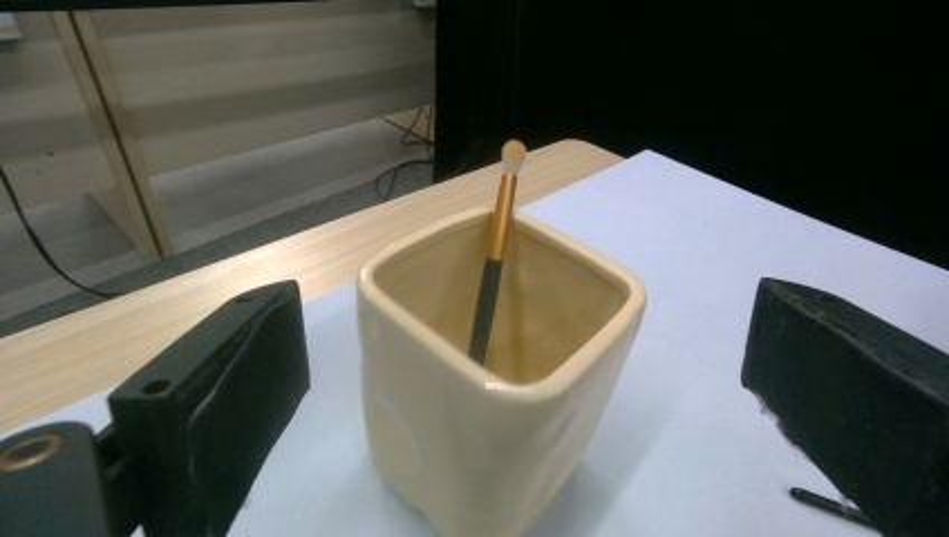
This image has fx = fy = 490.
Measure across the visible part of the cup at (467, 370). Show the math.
Real span ≈ 12.6 cm
Edge pixels: (404, 498), (541, 224)
Apparent span = sqrt((541 - 404)^2 + (498 - 224)^2) = 306 px
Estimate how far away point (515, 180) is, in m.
0.197
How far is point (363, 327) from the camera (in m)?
0.163
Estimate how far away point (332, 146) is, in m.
1.781
